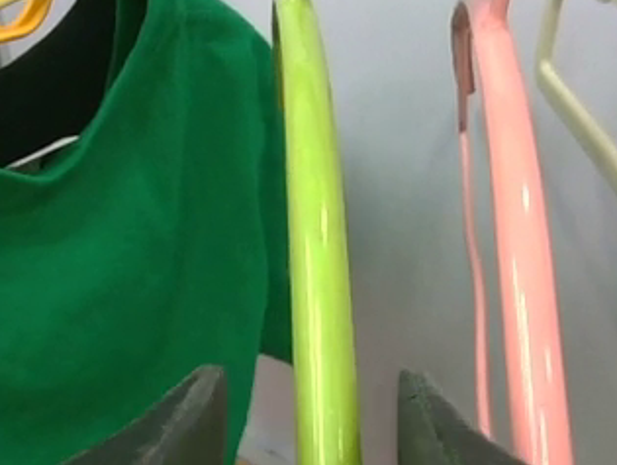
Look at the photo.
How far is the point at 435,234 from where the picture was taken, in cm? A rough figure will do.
52 cm.

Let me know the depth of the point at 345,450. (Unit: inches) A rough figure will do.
5 in.

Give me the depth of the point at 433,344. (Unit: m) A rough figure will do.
0.56 m.

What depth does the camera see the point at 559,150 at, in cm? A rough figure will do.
44 cm.

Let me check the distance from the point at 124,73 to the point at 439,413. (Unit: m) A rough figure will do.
0.24 m.

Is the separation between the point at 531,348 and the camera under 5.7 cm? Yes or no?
No.

